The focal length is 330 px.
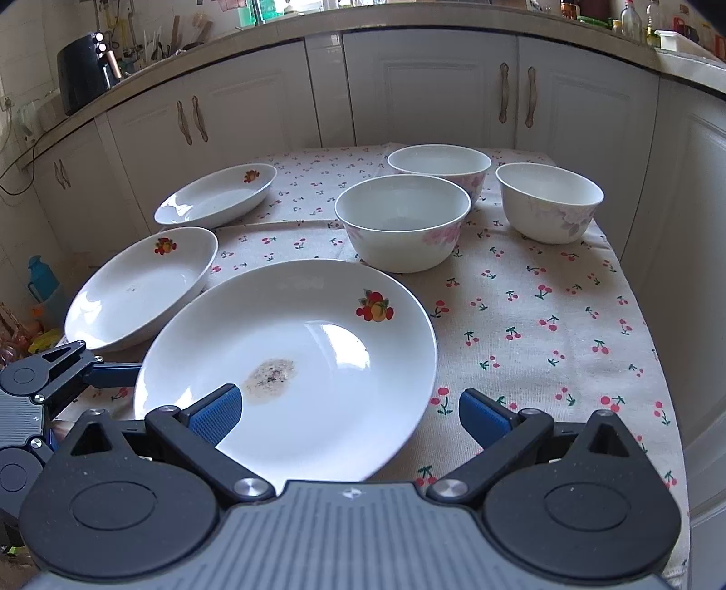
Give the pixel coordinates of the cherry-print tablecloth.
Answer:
(544, 317)

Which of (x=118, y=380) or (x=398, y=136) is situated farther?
(x=398, y=136)

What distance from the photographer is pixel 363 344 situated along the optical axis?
0.215 metres

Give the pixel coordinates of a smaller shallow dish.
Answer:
(218, 194)

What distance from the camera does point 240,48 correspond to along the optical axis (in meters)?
0.574

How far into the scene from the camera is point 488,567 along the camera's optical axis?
0.036 m

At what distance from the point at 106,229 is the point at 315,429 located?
1489mm

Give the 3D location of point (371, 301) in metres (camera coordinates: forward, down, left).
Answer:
(0.225, -0.007, -0.013)

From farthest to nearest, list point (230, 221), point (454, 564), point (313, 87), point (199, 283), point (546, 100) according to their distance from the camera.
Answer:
point (313, 87), point (546, 100), point (230, 221), point (199, 283), point (454, 564)

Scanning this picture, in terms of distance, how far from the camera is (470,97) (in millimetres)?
601

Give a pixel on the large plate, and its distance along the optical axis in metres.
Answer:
(290, 363), 0.213 metres

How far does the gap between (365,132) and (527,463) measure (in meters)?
0.797

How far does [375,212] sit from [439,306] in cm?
11.4

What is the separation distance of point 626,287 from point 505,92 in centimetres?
57.1

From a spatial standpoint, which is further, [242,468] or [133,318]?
[133,318]

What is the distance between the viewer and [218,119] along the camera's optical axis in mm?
757

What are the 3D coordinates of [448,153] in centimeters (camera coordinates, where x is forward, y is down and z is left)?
(35.8, -18.8, -11.4)

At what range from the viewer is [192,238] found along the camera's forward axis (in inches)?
13.06

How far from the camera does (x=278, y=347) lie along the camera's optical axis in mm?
224

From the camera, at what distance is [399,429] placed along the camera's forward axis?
0.481 feet
